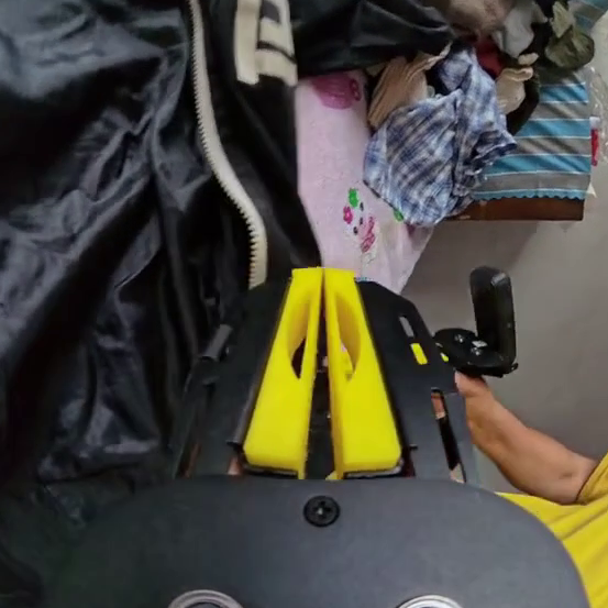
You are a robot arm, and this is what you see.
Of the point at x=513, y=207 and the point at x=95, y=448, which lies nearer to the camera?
The point at x=95, y=448, by the look of it.
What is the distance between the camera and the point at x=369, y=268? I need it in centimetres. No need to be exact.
Maybe 50 centimeters.
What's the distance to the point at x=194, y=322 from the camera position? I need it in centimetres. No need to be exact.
Depth: 17 centimeters.
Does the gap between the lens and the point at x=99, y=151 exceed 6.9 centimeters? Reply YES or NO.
YES
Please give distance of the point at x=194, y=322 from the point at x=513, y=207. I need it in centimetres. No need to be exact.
Roughly 128 centimeters.
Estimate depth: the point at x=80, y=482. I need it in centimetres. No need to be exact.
Somewhere near 14 centimeters.
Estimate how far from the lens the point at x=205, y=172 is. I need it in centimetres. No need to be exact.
17 centimeters from the camera.
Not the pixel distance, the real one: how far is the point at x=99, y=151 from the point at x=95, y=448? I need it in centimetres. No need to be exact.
Roughly 17 centimeters.
